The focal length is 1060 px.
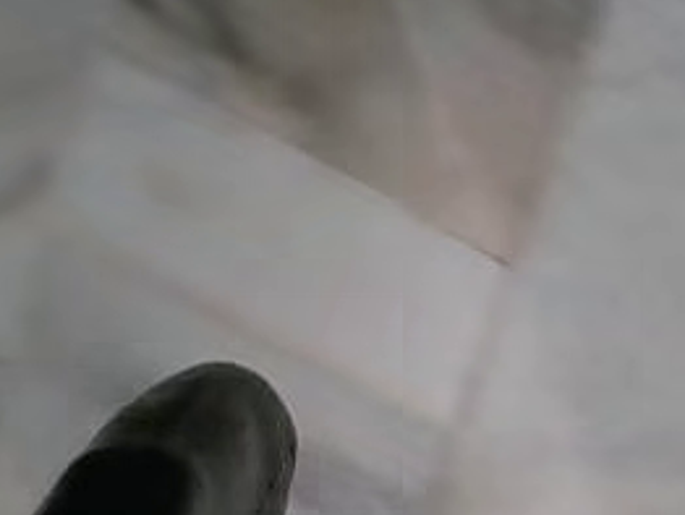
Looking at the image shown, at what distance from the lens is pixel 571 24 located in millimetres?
706

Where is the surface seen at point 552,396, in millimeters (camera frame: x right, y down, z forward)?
(133, 87, 652)

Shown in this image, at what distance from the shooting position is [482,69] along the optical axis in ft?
2.319

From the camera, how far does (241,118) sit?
2.471 feet

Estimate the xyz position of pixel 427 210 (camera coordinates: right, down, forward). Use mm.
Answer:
(56, -30, 685)

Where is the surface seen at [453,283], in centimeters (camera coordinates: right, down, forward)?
(7.1, 1.7, 67.1)

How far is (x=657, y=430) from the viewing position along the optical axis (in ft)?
2.110

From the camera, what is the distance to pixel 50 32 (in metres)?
0.837

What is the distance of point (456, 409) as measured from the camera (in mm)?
654

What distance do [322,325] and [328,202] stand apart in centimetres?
8.3

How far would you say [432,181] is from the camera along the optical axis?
690mm

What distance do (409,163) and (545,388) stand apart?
172 millimetres

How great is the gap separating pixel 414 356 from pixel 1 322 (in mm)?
289

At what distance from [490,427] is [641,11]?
0.294 m

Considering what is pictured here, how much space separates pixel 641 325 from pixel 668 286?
3.1 centimetres

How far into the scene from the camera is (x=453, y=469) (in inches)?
25.46

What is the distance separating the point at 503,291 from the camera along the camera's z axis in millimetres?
667
